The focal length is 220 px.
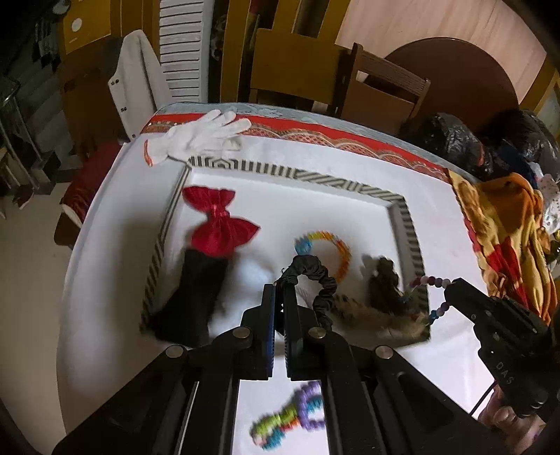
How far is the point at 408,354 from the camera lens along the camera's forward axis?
0.224 metres

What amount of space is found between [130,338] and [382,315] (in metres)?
0.284

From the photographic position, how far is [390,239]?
0.302 meters

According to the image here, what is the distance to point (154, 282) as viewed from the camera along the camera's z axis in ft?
0.625

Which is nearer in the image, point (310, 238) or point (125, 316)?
point (125, 316)

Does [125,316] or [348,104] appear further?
[348,104]

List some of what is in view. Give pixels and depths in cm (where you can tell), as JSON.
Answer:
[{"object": "patterned orange cloth", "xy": [504, 224]}, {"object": "white glove", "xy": [200, 136], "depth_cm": 31.7}, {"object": "black scrunchie", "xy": [320, 276], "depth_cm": 14.5}, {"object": "bracelet", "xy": [429, 281]}, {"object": "striped-rim tray", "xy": [406, 217], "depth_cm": 29.3}]

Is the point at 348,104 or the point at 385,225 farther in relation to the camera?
the point at 348,104

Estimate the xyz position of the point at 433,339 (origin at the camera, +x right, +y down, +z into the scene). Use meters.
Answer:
(0.234, 0.160, 0.239)

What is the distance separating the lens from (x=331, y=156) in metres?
0.369

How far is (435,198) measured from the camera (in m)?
0.396

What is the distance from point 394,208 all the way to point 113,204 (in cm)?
43.7

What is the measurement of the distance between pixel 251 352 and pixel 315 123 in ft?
1.500

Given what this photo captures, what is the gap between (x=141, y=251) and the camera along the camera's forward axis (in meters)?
0.223

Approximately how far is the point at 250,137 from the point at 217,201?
163mm

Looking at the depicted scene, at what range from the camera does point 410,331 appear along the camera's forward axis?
0.692ft

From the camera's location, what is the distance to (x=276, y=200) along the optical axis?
0.956 ft

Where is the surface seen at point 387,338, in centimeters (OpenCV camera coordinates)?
(13.4, 13.0, 22.4)
